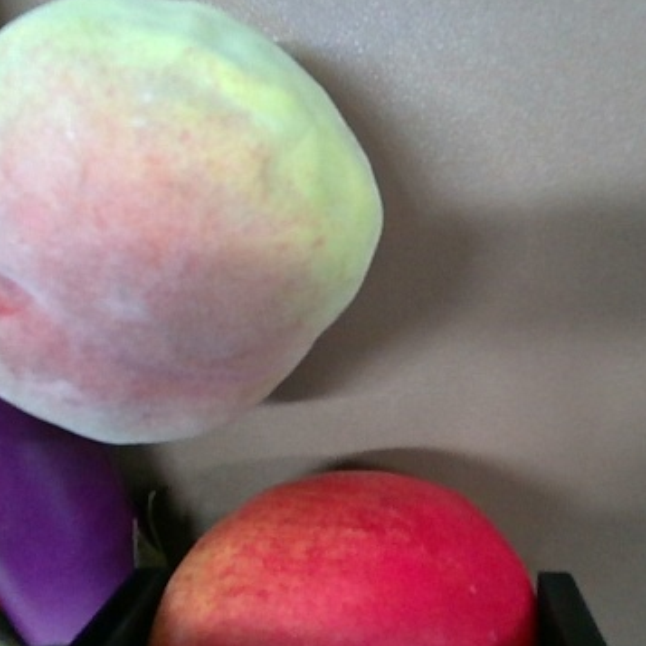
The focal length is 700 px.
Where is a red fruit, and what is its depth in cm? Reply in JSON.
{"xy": [346, 627], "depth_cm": 10.9}
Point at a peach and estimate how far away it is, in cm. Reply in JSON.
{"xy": [143, 201], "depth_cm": 9.5}
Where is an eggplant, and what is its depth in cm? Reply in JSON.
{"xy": [31, 498], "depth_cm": 14.2}
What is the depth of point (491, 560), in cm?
12.7
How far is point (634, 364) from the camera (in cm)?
15.1
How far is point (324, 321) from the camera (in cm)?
12.3
